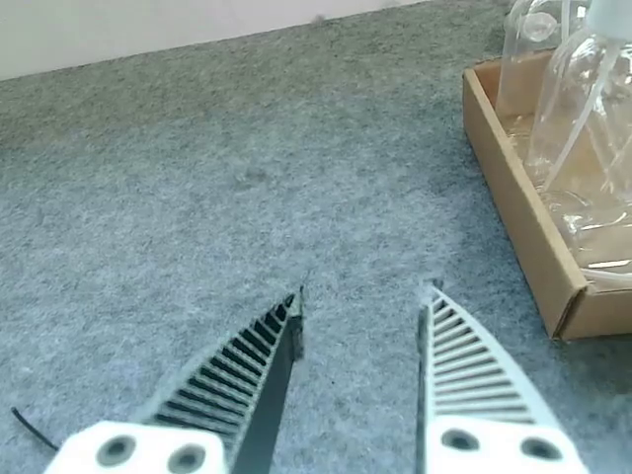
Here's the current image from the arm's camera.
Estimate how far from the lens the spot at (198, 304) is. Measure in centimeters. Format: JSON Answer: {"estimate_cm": 24.0}
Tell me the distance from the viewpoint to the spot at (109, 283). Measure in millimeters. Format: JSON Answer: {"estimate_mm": 261}
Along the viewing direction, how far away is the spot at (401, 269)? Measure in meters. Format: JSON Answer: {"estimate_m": 0.229}
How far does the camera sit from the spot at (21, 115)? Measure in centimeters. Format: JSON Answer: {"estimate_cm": 41.2}
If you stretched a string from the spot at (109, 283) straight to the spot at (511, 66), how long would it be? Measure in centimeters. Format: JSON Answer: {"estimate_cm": 25.2}
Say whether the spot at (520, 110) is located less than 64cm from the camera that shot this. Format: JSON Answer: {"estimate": true}
